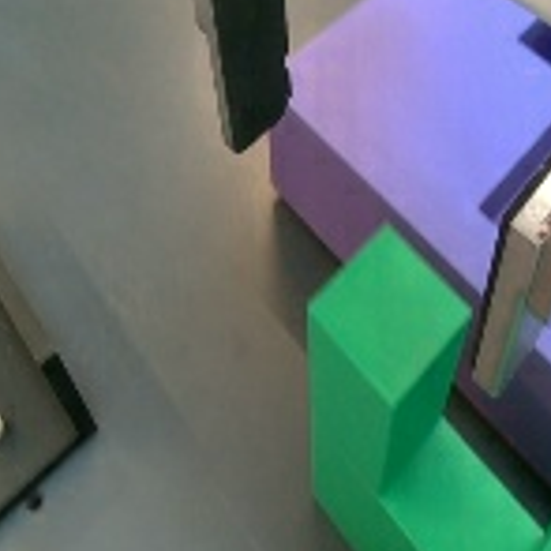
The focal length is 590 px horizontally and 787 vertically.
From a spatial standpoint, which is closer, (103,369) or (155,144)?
(103,369)

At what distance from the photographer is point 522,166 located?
9.37 inches

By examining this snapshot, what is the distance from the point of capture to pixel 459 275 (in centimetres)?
20.8

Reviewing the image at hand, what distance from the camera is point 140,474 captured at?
23.8 centimetres

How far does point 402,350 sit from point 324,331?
0.020m

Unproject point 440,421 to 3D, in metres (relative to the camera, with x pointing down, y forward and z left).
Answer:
(0.035, 0.180, -0.053)

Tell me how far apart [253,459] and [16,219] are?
155 millimetres

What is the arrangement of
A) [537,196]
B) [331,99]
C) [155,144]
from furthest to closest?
[155,144], [331,99], [537,196]

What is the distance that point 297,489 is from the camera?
0.754 ft

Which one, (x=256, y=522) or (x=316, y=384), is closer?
(x=316, y=384)

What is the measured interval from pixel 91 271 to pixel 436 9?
0.187 metres

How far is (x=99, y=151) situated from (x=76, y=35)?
3.02 inches

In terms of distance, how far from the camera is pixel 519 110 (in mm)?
243

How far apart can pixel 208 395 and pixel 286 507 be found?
0.051 meters

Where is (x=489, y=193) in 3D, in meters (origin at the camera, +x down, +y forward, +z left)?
(-0.024, 0.224, -0.083)

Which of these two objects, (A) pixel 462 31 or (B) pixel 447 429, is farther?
(A) pixel 462 31

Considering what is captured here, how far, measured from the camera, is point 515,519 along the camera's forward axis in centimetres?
16.4

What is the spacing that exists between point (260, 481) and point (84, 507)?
6.9cm

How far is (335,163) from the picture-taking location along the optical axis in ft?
0.791

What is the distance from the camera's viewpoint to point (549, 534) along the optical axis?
0.130 m

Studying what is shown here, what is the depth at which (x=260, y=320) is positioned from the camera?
268 mm

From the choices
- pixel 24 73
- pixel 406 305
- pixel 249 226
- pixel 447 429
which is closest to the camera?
pixel 406 305

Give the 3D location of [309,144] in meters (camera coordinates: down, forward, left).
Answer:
(-0.041, 0.251, -0.015)
